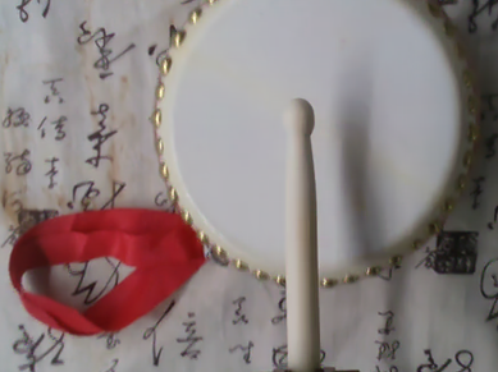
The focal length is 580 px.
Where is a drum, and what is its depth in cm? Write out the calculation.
Pixel: (359, 54)
Endpoints: (155, 141), (476, 141)
Size in the image = 476 - 155 = 321 px
Actual size ≈ 16.2 cm
Depth = focal length · actual size / size in the image = 580 · 16.2 / 321 = 29.3 cm
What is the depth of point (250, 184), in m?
0.290
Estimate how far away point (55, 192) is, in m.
0.415
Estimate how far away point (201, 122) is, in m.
0.286
